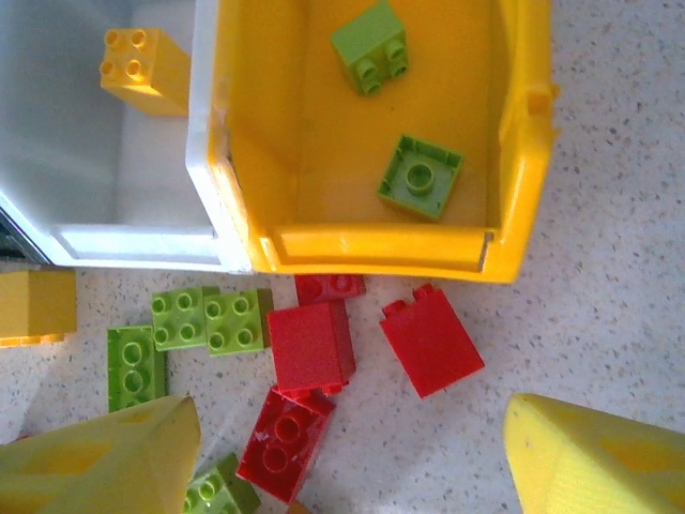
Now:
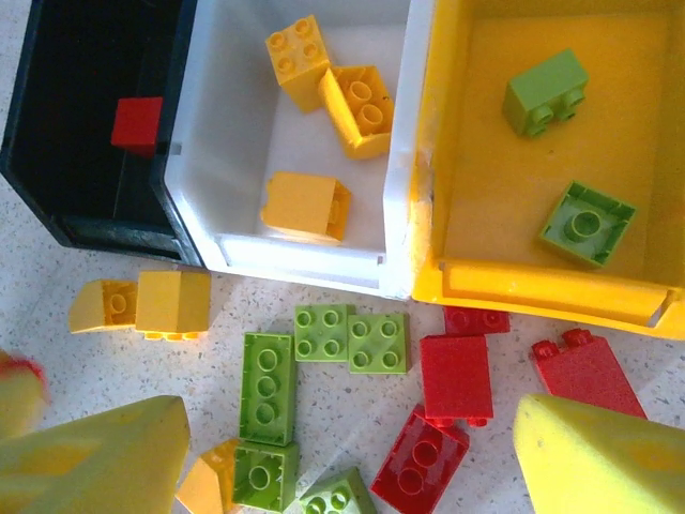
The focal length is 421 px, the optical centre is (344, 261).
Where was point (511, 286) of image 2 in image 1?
[343, 246]
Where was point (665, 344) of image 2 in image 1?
[512, 290]
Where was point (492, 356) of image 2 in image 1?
[354, 322]
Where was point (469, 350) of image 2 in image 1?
[314, 317]
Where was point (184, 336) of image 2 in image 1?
[45, 339]
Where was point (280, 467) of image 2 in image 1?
hidden
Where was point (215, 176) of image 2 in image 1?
[40, 163]
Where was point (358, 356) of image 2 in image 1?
[213, 337]
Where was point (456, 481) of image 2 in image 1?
[330, 453]
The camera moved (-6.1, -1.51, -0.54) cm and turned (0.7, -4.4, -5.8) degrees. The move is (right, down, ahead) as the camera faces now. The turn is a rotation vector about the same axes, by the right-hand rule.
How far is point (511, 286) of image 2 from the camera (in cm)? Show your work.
In image 1: (343, 246)
Lens distortion: small
Corrected for the turn = (343, 246) rotated by (-0.7, 4.4, 5.8) degrees = (377, 253)
Shift in x = 377 − 511 = -134 px
Pixels from centre = 377 − 344 = 33 px
Depth = (focal length × move right − pixels from centre × move ahead) ÷ shift = (421 × (-6.1) − 33 × (-0.54)) ÷ (-134) = (-2568.1 − (-17.82)) ÷ (-134) = -2550.28 ÷ (-134) = 19.0 cm
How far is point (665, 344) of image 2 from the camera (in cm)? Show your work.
In image 1: (512, 290)
Lens distortion: small
Corrected for the turn = (512, 290) rotated by (-0.7, 4.4, 5.8) degrees = (547, 315)
Shift in x = 547 − 665 = -118 px
Pixels from centre = 547 − 344 = 203 px
Depth = (focal length × move right − pixels from centre × move ahead) ÷ shift = (421 × (-6.1) − 203 × (-0.54)) ÷ (-118) = (-2568.1 − (-109.62)) ÷ (-118) = -2458.48 ÷ (-118) = 20.8 cm
